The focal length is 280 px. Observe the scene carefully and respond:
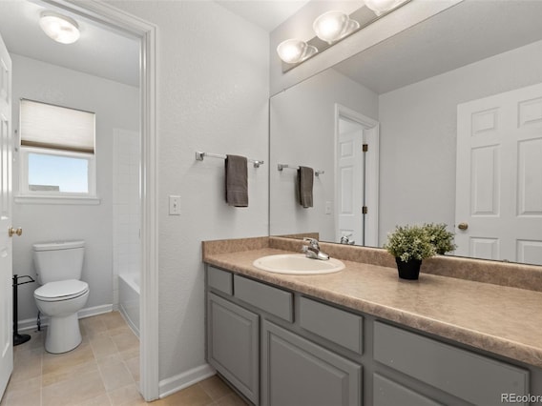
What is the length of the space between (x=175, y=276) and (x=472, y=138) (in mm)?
1639

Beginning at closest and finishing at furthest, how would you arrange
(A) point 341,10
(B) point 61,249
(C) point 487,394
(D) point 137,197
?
(C) point 487,394
(A) point 341,10
(B) point 61,249
(D) point 137,197

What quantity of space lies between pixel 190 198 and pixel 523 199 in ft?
5.11

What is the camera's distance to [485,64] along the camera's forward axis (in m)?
1.17

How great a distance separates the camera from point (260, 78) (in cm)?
207

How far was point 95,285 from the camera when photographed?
8.91ft

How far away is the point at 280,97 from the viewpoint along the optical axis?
6.71 ft

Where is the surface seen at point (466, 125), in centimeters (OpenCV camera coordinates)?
(82, -33, 121)

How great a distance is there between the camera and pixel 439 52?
131 centimetres

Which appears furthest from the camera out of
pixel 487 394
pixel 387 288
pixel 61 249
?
pixel 61 249

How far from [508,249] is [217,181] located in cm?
149

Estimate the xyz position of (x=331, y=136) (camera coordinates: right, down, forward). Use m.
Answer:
(0.38, -0.43, 1.80)

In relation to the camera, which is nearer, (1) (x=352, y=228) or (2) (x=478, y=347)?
(2) (x=478, y=347)

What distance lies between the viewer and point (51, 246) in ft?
7.67

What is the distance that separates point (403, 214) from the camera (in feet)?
4.68

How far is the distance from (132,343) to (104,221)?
1.26 meters

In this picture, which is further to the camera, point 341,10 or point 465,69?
point 341,10

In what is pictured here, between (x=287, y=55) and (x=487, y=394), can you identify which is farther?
(x=287, y=55)

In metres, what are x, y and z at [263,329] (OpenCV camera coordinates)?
(-0.04, 0.61, 1.33)

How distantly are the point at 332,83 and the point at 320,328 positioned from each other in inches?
56.1

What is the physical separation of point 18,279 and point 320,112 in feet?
9.50

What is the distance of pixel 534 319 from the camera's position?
79 cm

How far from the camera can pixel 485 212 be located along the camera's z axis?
116 cm
